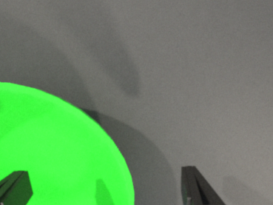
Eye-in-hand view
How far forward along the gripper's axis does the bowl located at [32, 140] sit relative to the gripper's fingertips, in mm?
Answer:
39 mm
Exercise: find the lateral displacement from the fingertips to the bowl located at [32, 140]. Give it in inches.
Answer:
2.1 in left
